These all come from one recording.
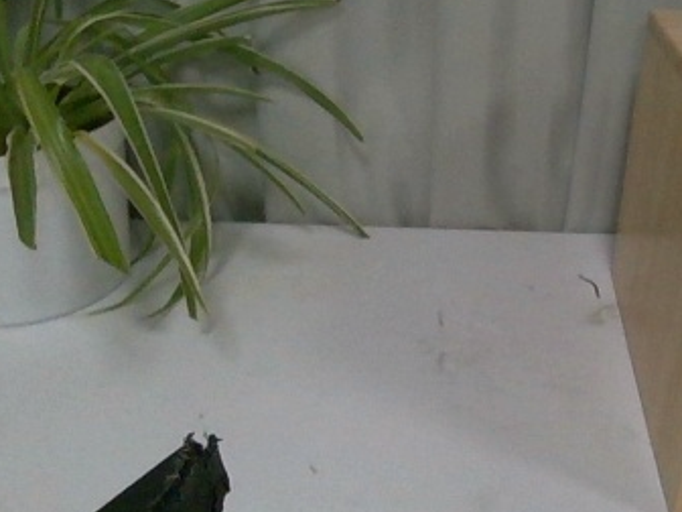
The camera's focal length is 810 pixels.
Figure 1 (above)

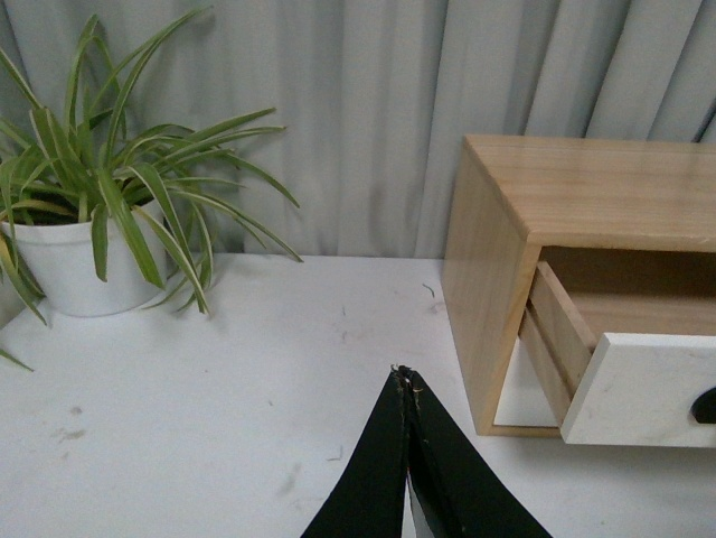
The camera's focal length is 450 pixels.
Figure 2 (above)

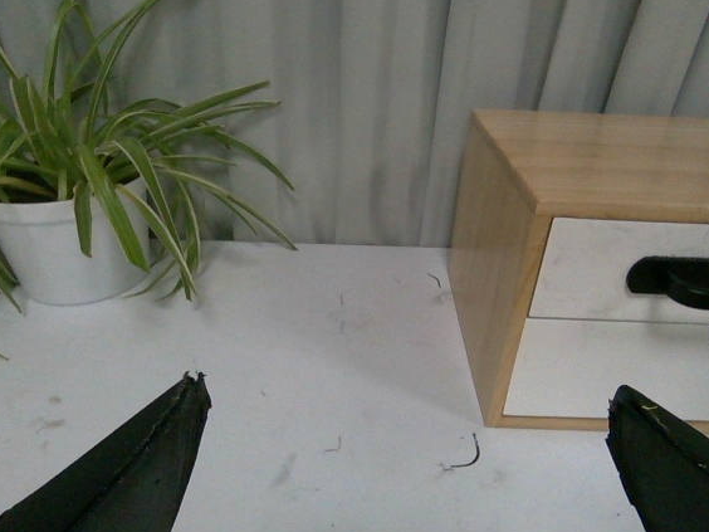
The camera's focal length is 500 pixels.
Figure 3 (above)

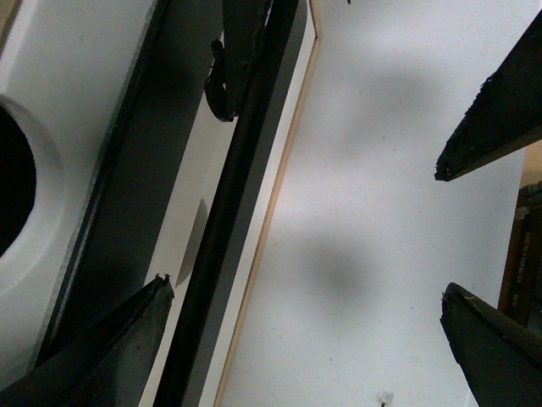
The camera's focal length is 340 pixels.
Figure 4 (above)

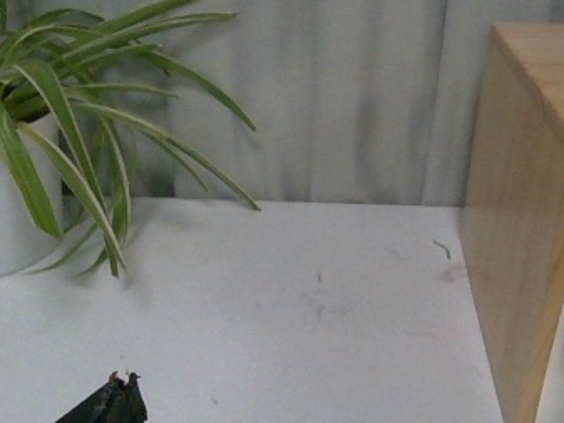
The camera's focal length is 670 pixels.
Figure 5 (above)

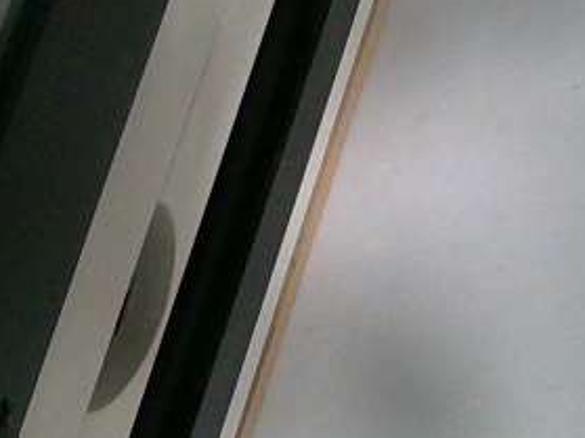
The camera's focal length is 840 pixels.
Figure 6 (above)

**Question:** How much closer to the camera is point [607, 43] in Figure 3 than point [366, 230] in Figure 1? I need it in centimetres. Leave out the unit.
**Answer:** 15.0

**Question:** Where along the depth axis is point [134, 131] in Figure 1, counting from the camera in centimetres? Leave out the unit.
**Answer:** 50.3

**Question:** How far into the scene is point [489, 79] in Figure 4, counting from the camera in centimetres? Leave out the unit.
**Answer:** 9.7

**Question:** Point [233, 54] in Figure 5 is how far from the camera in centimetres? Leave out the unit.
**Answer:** 63.3

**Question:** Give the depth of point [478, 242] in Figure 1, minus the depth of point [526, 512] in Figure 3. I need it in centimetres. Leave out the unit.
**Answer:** 32.7

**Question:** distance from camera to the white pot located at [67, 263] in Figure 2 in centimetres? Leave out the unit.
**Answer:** 48.4

